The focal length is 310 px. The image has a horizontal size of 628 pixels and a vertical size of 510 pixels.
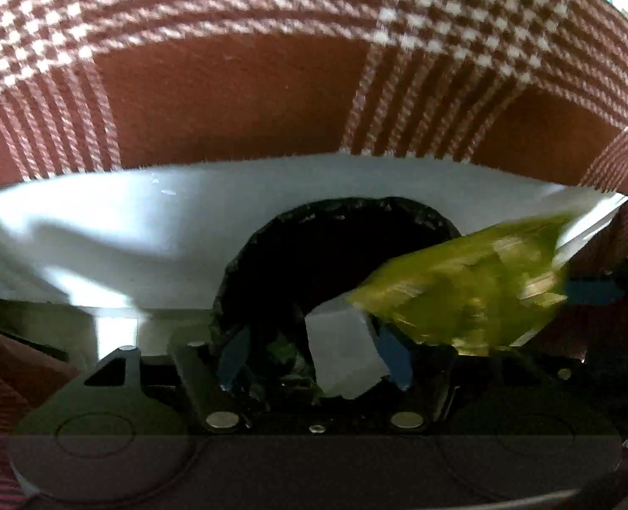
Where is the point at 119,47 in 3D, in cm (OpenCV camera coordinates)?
(-8.4, -8.8, 9.3)

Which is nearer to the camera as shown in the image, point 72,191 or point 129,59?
point 129,59

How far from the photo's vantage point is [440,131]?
16.0 centimetres

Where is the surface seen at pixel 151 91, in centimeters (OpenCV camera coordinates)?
(-7.7, -7.7, 11.9)

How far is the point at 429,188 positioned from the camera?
0.924 feet

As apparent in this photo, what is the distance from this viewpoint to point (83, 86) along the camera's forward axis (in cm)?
10.3

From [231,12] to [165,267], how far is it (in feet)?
1.28

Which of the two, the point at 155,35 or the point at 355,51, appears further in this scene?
the point at 355,51

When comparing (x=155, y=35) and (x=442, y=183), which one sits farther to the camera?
(x=442, y=183)

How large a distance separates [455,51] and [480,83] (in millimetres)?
25

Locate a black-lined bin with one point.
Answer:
(340, 257)

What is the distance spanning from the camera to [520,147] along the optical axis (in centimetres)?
16.4

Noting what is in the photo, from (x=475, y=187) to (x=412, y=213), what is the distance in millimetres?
73

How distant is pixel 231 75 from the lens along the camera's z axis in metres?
0.12

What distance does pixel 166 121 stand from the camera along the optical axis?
0.451 feet

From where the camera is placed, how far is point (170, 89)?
0.396 feet

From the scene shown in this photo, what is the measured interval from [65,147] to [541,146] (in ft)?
0.97

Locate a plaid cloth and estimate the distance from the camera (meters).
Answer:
(234,85), 0.126 meters

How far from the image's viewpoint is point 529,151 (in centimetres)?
16.7
